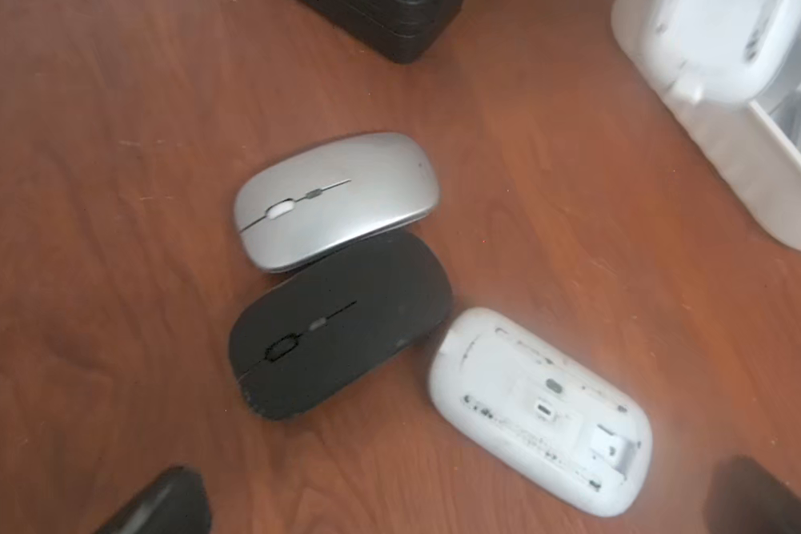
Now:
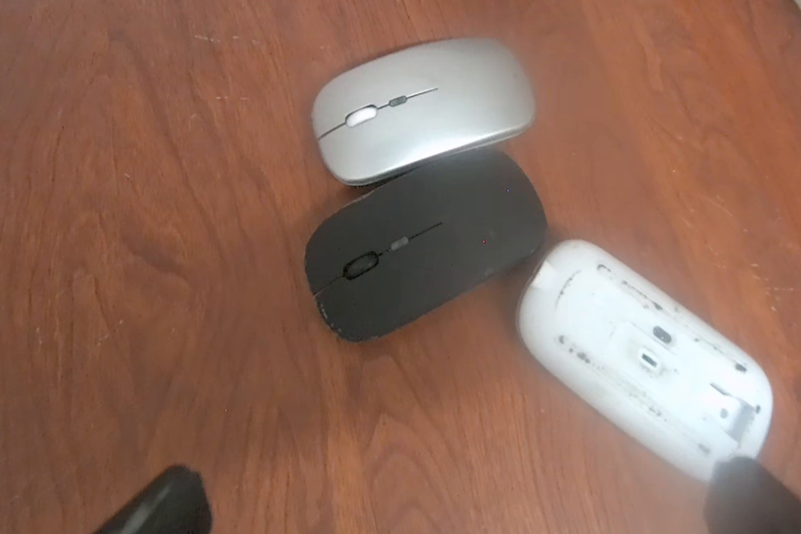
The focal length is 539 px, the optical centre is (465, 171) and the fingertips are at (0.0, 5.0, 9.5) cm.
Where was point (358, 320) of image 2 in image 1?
[280, 400]
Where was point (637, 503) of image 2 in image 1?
out of view
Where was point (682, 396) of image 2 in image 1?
[575, 439]
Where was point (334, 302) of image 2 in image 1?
[257, 384]
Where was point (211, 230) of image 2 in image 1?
[135, 325]
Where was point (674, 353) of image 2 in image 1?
[565, 401]
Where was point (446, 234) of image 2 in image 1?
[360, 312]
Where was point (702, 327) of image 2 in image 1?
[589, 375]
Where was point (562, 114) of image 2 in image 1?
[464, 196]
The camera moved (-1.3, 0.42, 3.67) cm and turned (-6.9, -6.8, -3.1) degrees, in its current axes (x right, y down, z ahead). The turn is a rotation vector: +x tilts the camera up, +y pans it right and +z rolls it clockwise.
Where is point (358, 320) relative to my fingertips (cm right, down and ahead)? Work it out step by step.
In image 1: (280, 400)
Lens distortion: small, but non-square pixels can throw off triangulation
Depth by eye ~ 22.5 cm
Right of the camera ~ -4.5 cm
Down from the camera ~ 5.8 cm
From the fingertips = (right, down, depth) - fingertips = (-4.5, 5.8, 22.5) - (0.0, 5.0, 9.5) = (-4.5, 0.8, 13.0) cm
If I closed now, would that point be between the fingertips? no
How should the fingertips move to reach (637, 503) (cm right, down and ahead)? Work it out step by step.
In image 1: out of view, so can't triangulate
Depth by eye ~ 22.6 cm
Right of the camera ~ 7.2 cm
Down from the camera ~ 13.0 cm
From the fingertips = (right, down, depth) - fingertips = (7.2, 13.0, 22.6) - (0.0, 5.0, 9.5) = (7.2, 8.0, 13.1) cm
If I closed now, would that point be between the fingertips? no
